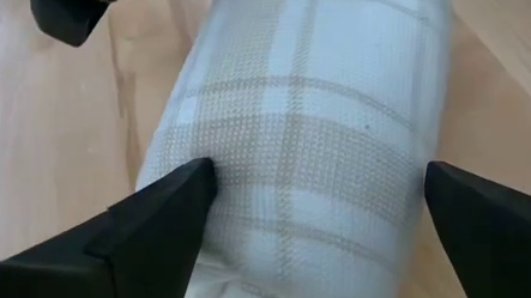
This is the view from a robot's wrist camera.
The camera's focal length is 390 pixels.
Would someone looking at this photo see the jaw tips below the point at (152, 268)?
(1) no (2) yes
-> 1
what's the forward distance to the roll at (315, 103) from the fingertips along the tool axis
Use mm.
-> 8 mm
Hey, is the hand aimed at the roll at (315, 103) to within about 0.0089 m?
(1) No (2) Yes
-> 1
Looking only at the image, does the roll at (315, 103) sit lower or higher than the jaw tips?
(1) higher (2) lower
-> 1
